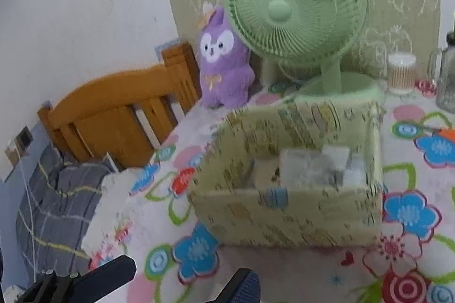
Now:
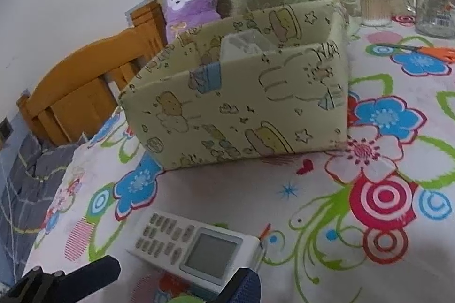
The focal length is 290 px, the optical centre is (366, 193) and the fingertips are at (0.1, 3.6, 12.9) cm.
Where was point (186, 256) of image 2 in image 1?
out of view
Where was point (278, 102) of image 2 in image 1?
[331, 219]
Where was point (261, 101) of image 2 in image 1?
[318, 217]
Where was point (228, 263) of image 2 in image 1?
out of view
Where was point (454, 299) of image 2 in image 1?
out of view
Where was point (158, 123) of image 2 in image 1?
[226, 219]
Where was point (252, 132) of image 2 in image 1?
[307, 234]
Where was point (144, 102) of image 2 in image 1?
[214, 205]
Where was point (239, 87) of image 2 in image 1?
[302, 208]
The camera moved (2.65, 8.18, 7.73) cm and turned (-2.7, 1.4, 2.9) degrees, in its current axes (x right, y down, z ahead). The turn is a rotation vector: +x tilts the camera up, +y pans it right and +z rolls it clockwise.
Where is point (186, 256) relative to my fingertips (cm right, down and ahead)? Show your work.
Match in image 1: out of view, so can't triangulate
Depth ≈ 16.8 cm
Right of the camera ≈ -12.4 cm
Down from the camera ≈ 4.4 cm
From the fingertips = (right, down, depth) − fingertips = (-12.4, 4.4, 16.8) − (0.1, 3.6, 12.9) = (-12.5, 0.8, 3.9) cm
Between the fingers? no
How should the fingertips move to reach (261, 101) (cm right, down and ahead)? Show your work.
Match in image 1: (318, 217)
Lens distortion: too large to triangulate
Depth ≈ 19.7 cm
Right of the camera ≈ -7.8 cm
Down from the camera ≈ -6.8 cm
From the fingertips = (right, down, depth) − fingertips = (-7.8, -6.8, 19.7) − (0.1, 3.6, 12.9) = (-7.9, -10.4, 6.8) cm
Between the fingers? no
